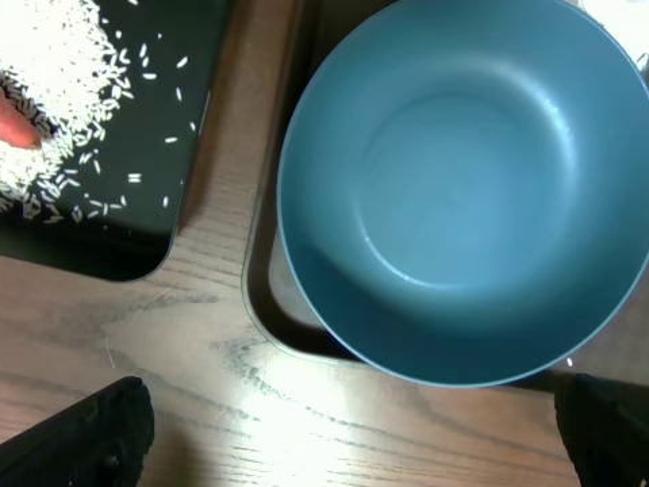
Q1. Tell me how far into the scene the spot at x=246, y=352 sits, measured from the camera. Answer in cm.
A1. 28.0

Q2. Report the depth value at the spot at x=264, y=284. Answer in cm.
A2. 26.8

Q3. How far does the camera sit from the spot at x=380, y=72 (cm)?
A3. 23.7

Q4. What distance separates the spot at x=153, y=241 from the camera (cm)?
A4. 26.1

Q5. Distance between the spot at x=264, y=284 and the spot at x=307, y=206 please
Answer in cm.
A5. 5.9

